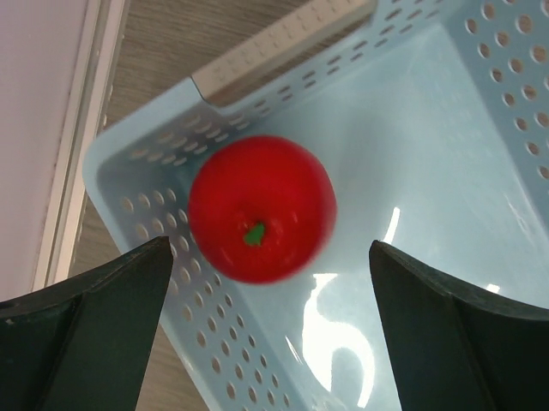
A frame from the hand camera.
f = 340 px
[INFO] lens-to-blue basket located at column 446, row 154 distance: 20.5 centimeters
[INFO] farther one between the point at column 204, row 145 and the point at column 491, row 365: the point at column 204, row 145
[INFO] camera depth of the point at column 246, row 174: 15.2 centimeters
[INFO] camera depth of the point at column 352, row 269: 21.8 centimeters
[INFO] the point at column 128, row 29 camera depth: 21.8 centimeters
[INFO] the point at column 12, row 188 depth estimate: 22.2 centimeters
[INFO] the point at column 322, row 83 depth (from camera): 20.1 centimeters
